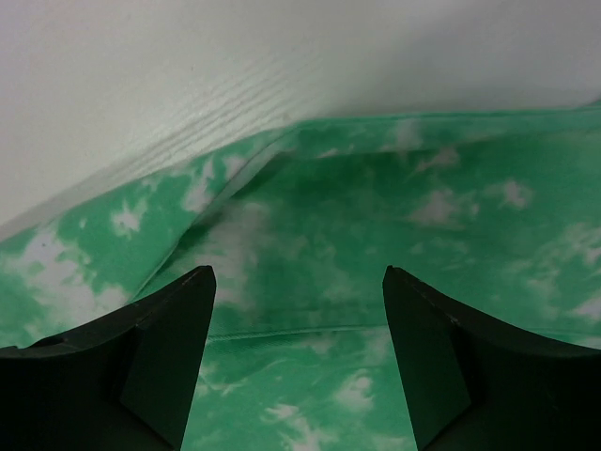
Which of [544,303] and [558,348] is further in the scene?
[544,303]

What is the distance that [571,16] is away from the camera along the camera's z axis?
6.25 inches

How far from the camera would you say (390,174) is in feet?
0.58

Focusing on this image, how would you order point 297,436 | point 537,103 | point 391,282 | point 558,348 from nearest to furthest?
point 558,348 < point 391,282 < point 537,103 < point 297,436

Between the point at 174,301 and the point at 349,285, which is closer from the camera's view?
the point at 174,301

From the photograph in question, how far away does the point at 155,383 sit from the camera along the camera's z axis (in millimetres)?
92

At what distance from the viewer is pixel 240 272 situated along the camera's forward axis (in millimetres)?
196

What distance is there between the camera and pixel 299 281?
0.641 feet

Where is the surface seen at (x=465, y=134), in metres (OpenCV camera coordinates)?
(0.077, -0.041, 0.168)

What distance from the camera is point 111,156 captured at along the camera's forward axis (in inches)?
7.47

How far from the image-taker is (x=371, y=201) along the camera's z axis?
0.18 m

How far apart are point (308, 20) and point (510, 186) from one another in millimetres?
122

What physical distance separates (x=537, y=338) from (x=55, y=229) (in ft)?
0.70

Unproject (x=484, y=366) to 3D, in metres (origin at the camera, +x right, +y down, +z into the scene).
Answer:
(0.034, 0.026, 0.067)

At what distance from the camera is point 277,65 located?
172 millimetres

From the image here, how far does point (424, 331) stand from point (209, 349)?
142mm

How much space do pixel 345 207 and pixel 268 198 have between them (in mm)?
38

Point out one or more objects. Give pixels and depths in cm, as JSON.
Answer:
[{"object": "trousers", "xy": [395, 208], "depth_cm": 18.3}]
